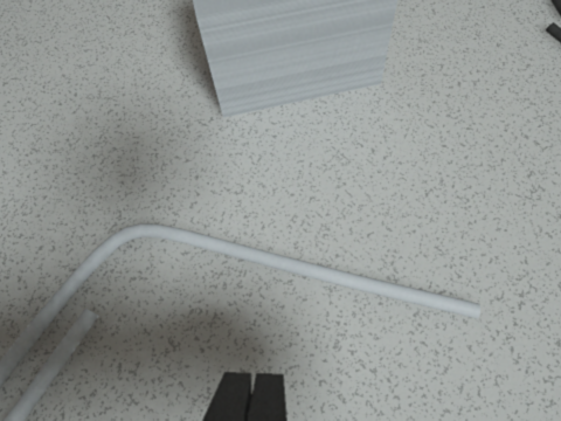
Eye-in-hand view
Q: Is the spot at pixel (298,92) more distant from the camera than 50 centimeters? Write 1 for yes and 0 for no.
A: 0
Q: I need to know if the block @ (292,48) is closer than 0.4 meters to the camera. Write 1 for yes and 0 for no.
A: 1
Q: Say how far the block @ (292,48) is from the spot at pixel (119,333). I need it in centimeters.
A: about 15.0 centimeters
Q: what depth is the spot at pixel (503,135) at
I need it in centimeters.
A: about 21.8 centimeters
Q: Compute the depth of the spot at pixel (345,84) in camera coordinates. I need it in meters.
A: about 0.233 meters
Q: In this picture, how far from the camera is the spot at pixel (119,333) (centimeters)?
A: about 18.2 centimeters
